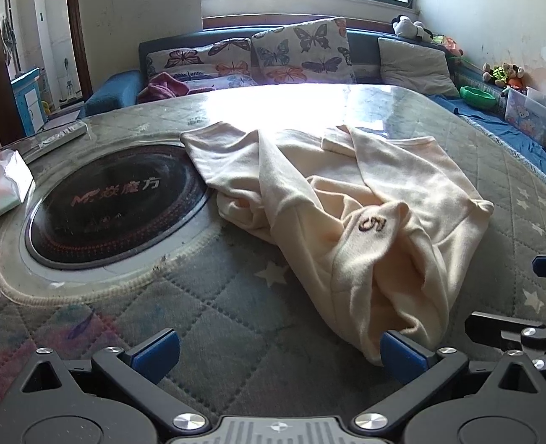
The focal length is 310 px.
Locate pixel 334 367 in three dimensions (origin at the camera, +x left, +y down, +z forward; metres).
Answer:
(-0.036, 0.085, 0.167)

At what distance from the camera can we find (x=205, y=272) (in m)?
0.224

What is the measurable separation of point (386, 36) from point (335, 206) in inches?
87.79

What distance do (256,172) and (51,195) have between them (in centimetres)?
26.9

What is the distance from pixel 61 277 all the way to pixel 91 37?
2.036m

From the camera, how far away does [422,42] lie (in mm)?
1893

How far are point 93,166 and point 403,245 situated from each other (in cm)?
38.5

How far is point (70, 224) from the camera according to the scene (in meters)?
0.279

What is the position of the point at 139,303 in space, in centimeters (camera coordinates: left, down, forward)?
(9.6, 5.5, 20.2)

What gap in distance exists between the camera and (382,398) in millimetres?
150

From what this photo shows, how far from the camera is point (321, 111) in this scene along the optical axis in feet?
1.603

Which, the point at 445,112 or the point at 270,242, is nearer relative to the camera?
the point at 270,242

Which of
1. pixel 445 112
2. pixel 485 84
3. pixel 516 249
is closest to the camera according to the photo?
pixel 516 249

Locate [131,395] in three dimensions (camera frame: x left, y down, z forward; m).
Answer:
(0.036, 0.042, 0.063)

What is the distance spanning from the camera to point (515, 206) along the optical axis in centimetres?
30.2

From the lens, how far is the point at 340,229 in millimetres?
217

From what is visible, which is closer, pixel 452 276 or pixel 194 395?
pixel 194 395

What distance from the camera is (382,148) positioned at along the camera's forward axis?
0.344m

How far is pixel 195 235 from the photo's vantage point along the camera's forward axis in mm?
259

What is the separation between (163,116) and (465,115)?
5.572 feet

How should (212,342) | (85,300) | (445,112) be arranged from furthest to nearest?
1. (445,112)
2. (85,300)
3. (212,342)

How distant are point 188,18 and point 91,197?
1860mm

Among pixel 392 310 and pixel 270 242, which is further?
pixel 270 242
